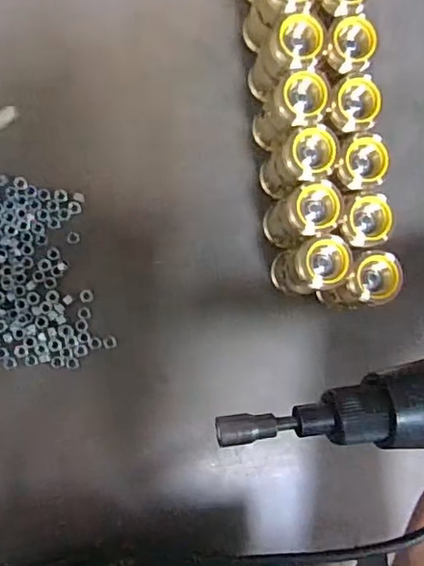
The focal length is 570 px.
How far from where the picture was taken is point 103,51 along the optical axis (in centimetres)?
38.3

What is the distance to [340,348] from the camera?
395 millimetres

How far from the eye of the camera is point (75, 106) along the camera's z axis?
0.38 m

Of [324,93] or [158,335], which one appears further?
[158,335]

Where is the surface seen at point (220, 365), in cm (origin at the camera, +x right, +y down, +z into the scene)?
(0.6, 5.7, 39.5)

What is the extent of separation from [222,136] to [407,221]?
145 millimetres

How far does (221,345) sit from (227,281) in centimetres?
4.4

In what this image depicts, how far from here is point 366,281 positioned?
359mm

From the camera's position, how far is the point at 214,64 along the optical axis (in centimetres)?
39.8

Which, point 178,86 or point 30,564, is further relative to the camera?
point 178,86

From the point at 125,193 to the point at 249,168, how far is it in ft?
0.27

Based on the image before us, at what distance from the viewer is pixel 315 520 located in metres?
0.41

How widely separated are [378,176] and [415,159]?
86 millimetres

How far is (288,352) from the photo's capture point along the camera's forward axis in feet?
1.30

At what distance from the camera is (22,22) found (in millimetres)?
374

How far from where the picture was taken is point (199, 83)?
1.293ft

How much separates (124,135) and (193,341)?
0.14 meters

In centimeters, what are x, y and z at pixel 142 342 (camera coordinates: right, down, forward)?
(-4.7, 4.0, 38.2)

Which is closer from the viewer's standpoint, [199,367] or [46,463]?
[46,463]

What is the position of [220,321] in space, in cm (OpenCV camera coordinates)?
(0.5, 2.6, 39.3)
